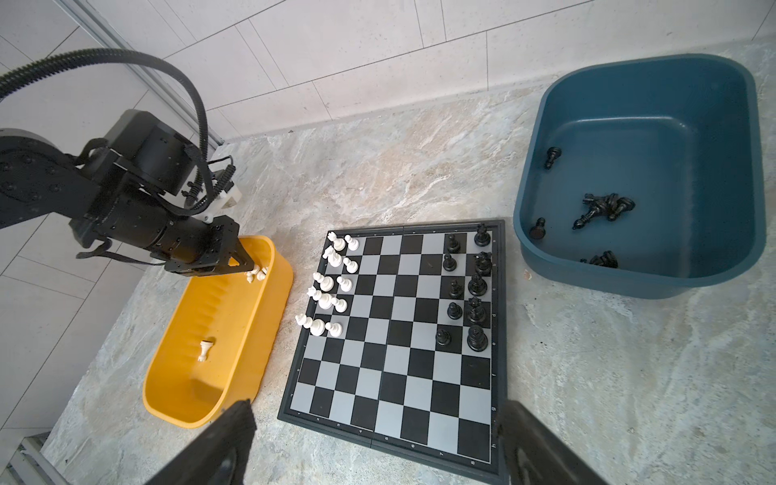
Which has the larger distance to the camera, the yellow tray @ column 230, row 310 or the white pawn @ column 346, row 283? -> the yellow tray
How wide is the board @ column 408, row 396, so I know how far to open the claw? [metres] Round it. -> 0.25 m
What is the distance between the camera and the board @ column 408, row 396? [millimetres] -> 284 mm
